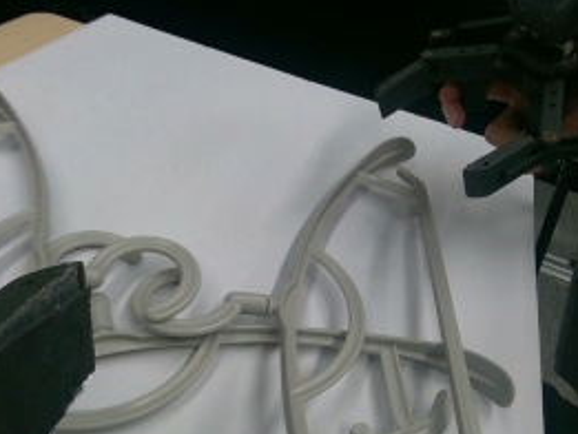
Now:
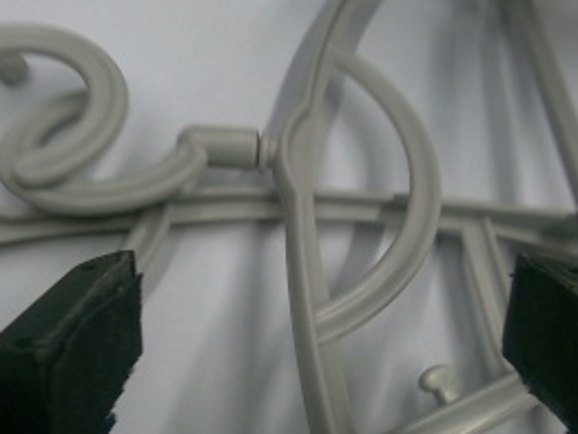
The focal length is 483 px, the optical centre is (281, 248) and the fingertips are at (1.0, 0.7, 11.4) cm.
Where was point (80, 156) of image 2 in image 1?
[179, 307]
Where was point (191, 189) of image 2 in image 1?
[231, 325]
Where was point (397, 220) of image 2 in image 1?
[342, 344]
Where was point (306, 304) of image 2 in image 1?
[290, 385]
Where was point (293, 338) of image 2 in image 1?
[283, 405]
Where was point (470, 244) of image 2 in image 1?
[384, 359]
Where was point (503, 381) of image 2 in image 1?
[399, 432]
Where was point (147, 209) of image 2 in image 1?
[207, 335]
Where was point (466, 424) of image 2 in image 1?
out of view
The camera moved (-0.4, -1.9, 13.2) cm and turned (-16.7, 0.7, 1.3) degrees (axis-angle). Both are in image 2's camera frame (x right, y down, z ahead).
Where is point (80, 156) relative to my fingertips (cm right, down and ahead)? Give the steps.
In image 1: (179, 307)
Lens distortion: small
Without the rotation = (179, 307) rotated by (16.7, -0.7, -1.3) degrees = (172, 168)
Parallax in x = 172 − 80 = 92 px
Pixels from centre = 172 − 281 = -109 px
Depth = (focal length × move right − pixels from centre × move ahead) / parallax = (483 × (-0.4) − (-109) × 13.2) / 92 = (-193.2 − (-1438.8)) / 92 = 1245.6 / 92 = 13.5 cm
Right of the camera = (x − centre x) × depth / focal length = (80 − 281) × 13.5 / 483 = -5.6 cm
Down from the camera = (y − centre y) × depth / focal length = (156 − 248) × 13.5 / 483 = -2.6 cm
From the fingertips = (right, down, depth) − fingertips = (-5.6, -2.6, 13.5) − (1.0, 0.7, 11.4) = (-6.6, -3.3, 2.1) cm
Is that point where the fingertips would close? no
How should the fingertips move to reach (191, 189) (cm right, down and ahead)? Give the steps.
In image 1: (231, 325)
Lens distortion: small
Without the rotation = (231, 325) rotated by (16.7, -0.7, -1.3) degrees = (225, 184)
Parallax in x = 225 − 191 = 34 px
Pixels from centre = 225 − 281 = -56 px
Depth = (focal length × move right − pixels from centre × move ahead) / parallax = (483 × (-0.4) − (-56) × 13.2) / 34 = (-193.2 − (-739.2)) / 34 = 546 / 34 = 16.1 cm
Right of the camera = (x − centre x) × depth / focal length = (191 − 281) × 16.1 / 483 = -3.0 cm
Down from the camera = (y − centre y) × depth / focal length = (189 − 248) × 16.1 / 483 = -2.0 cm
From the fingertips = (right, down, depth) − fingertips = (-3.0, -2.0, 16.1) − (1.0, 0.7, 11.4) = (-4.0, -2.7, 4.7) cm
Is that point where the fingertips would close? no
